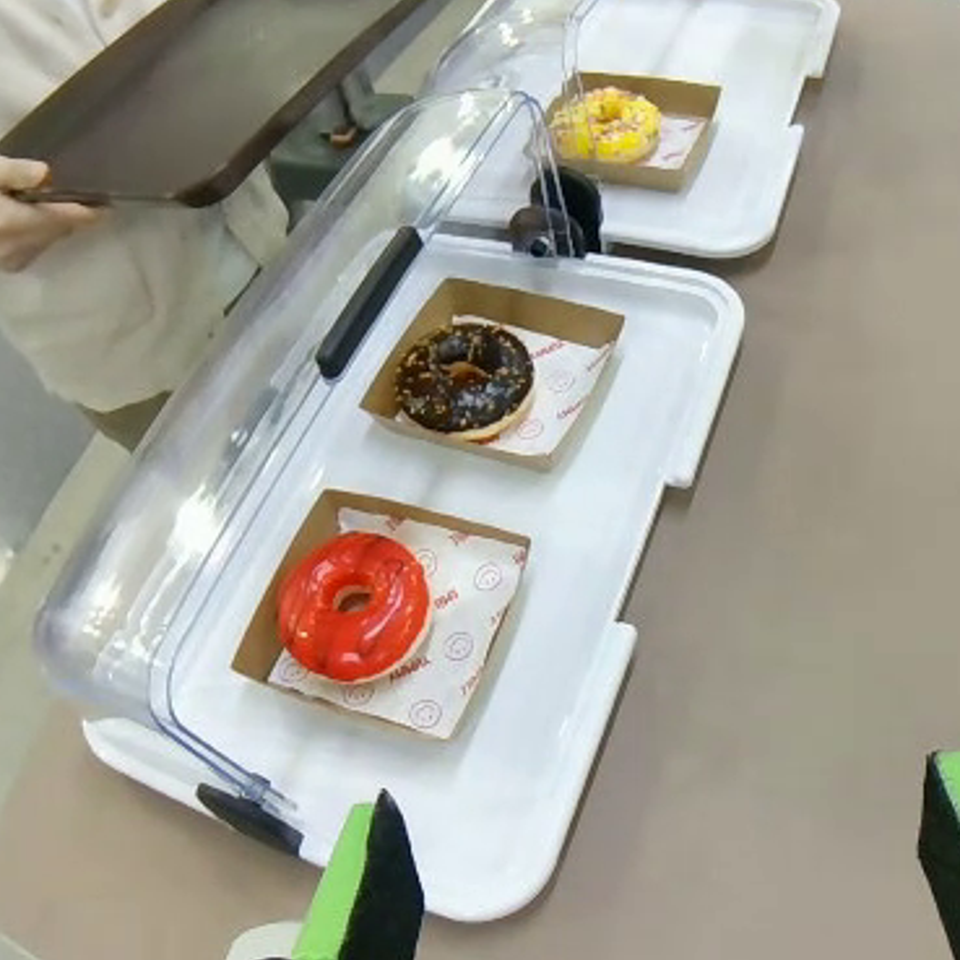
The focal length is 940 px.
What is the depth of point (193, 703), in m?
0.519
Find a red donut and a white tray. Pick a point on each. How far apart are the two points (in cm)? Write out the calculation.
Red donut: pixel (355, 604), depth ~ 53.3 cm
White tray: pixel (487, 794), depth ~ 48.6 cm
Gap across the image ~ 12.6 cm
Depth gap = 53.3 - 48.6 = 4.7 cm
Straight-line distance = sqrt(gap across the image**2 + depth gap**2) = sqrt(12.6**2 + 4.7**2) = 13.4 cm
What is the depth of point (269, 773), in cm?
49.2
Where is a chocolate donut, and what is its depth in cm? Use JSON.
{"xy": [464, 378], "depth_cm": 61.4}
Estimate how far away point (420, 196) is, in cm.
47.4
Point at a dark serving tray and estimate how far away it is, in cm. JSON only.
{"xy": [186, 102], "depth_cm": 54.1}
